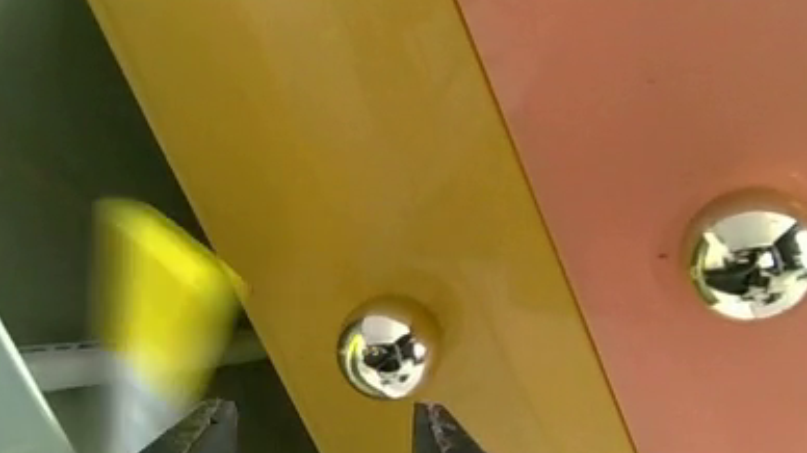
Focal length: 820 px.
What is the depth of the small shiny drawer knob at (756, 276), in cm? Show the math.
Actual size ≈ 1.8 cm
Opposite edges: (756, 210), (756, 318)
Size in the image = 318 - 210 = 108 px
Distance from the camera = focal length · actual size / size in the image = 820 · 1.8 / 108 = 13.7 cm
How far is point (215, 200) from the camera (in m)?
0.19
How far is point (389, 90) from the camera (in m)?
0.16
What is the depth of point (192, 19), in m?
0.17
